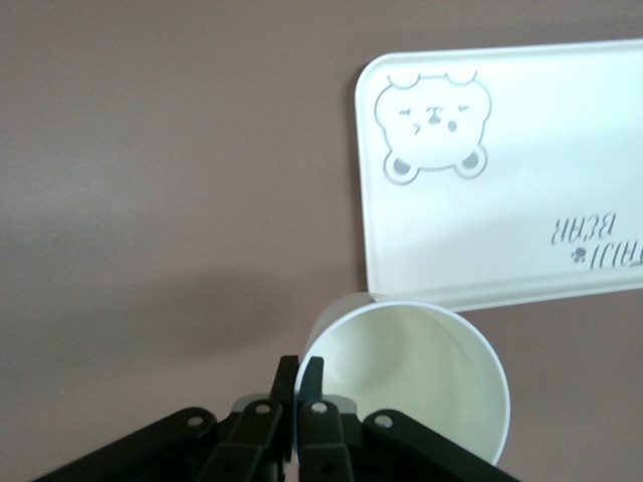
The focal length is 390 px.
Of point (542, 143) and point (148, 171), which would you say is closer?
point (148, 171)

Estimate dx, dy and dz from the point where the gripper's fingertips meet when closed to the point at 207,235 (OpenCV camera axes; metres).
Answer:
(-0.088, -0.071, 0.162)

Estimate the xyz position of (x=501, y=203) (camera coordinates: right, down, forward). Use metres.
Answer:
(0.159, -0.038, 0.349)

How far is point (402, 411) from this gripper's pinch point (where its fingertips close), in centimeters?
6.9

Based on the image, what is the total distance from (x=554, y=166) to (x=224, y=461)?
1.210ft

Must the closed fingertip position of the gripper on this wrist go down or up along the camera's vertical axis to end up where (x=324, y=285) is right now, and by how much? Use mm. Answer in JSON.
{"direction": "up", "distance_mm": 27}

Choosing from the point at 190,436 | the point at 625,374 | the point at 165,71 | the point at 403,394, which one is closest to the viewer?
the point at 190,436

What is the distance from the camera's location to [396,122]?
326 millimetres

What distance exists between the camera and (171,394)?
34.6 cm

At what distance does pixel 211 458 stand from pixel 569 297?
0.388m

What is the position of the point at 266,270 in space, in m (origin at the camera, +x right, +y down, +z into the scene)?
(-0.050, 0.022, 0.337)

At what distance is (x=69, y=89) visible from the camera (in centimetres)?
29.6

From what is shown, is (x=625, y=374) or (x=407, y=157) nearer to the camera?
(x=407, y=157)

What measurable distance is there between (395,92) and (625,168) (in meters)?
0.230

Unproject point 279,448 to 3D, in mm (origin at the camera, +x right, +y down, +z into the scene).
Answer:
(-14, 62, 118)

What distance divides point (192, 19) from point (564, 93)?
12.52 inches

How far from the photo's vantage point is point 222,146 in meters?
0.316

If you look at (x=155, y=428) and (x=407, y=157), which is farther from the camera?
(x=407, y=157)

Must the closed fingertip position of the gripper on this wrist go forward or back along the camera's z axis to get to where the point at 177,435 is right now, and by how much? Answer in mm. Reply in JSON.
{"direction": "back", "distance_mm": 61}

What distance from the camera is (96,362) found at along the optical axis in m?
0.333

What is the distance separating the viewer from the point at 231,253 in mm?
331

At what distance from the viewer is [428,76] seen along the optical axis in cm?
32.3

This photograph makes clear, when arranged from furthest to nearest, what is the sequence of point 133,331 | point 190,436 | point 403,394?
point 133,331 > point 403,394 > point 190,436

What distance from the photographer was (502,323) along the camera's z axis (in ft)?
1.217

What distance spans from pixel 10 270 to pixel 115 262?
0.081 meters

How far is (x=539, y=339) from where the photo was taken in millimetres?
378

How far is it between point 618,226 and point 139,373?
18.17 inches
